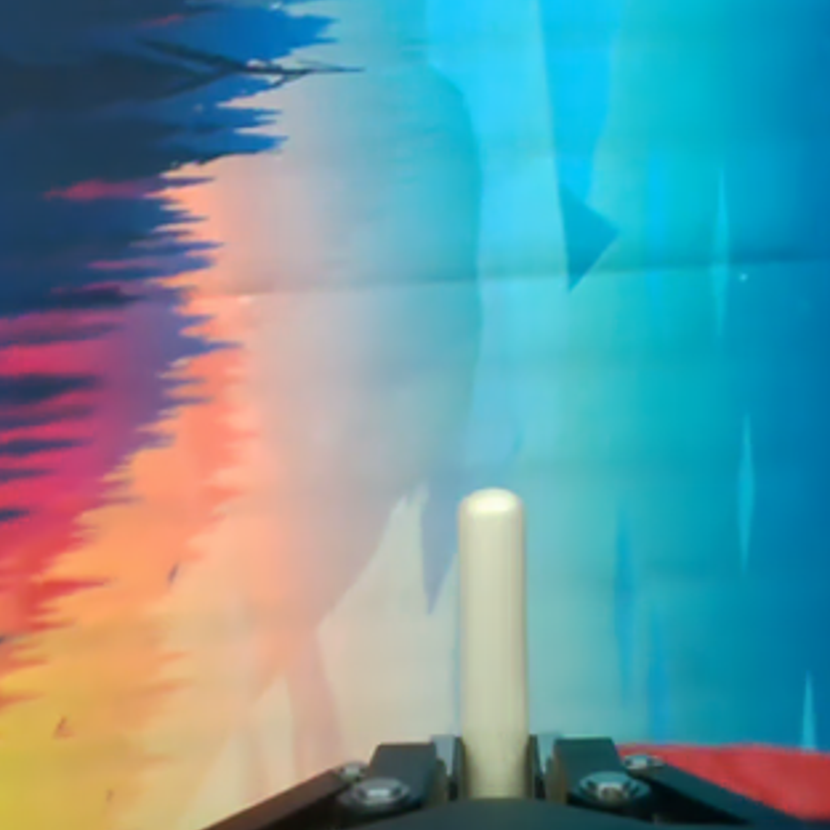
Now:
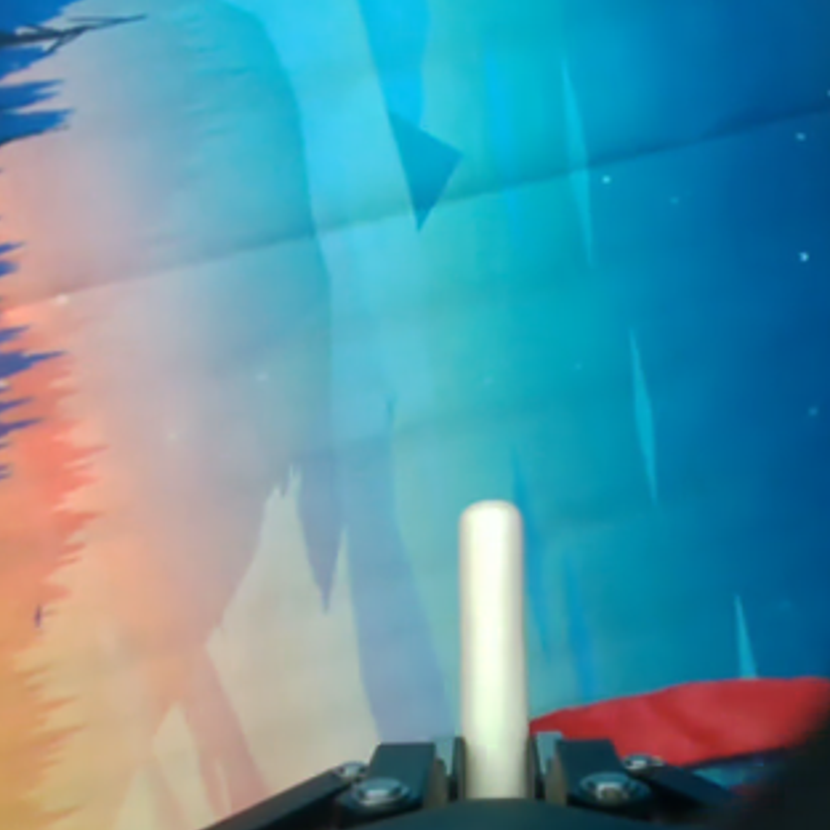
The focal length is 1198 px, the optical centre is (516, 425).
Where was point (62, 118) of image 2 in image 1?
[277, 143]
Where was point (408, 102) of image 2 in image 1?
[579, 180]
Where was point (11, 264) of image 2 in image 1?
[209, 261]
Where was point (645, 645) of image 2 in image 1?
[711, 705]
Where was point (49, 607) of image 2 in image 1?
[183, 568]
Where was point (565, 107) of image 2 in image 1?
[716, 206]
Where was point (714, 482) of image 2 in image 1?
[798, 566]
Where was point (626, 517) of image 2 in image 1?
[712, 583]
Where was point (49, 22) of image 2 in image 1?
[279, 60]
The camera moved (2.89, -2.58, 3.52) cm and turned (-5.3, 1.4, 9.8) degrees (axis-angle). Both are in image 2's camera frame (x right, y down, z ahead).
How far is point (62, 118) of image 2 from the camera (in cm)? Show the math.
In image 1: (277, 143)
Lens distortion: small
Corrected for the turn = (277, 143) rotated by (5.3, -1.4, -9.8) degrees = (184, 71)
Parallax in x = 184 - 62 = 122 px
Pixels from centre = 184 - 516 = -332 px
Depth = (focal length * move right - pixels from centre * move ahead) / parallax = (1198 * 2.89 - (-332) * 3.52) / 122 = (3462.22 - (-1168.64)) / 122 = 4630.86 / 122 = 38.0 cm
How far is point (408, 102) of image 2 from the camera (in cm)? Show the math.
In image 1: (579, 180)
Lens distortion: small
Corrected for the turn = (579, 180) rotated by (5.3, -1.4, -9.8) degrees = (498, 58)
Parallax in x = 498 - 408 = 90 px
Pixels from centre = 498 - 516 = -18 px
Depth = (focal length * move right - pixels from centre * move ahead) / parallax = (1198 * 2.89 - (-18) * 3.52) / 90 = (3462.22 - (-63.36)) / 90 = 3525.58 / 90 = 39.2 cm
